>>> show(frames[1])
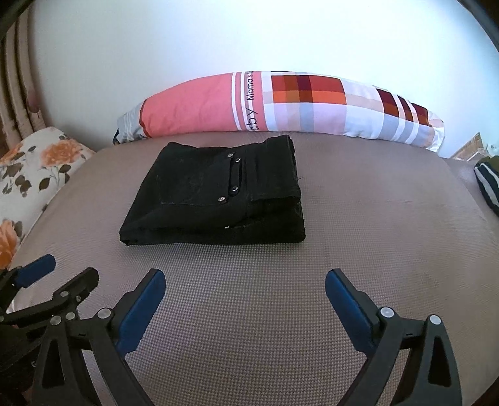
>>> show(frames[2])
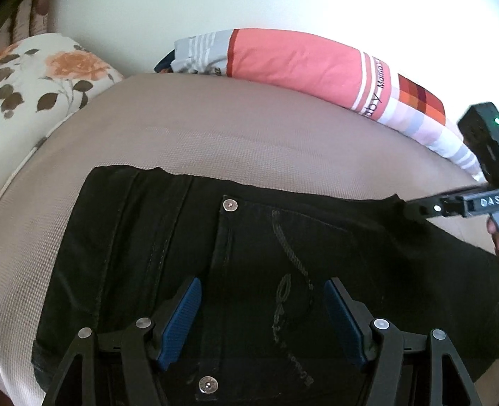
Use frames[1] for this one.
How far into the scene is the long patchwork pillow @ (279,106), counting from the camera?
41.1 centimetres
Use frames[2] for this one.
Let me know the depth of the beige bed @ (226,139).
25.5 centimetres
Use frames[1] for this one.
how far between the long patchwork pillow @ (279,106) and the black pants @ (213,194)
27.8 centimetres
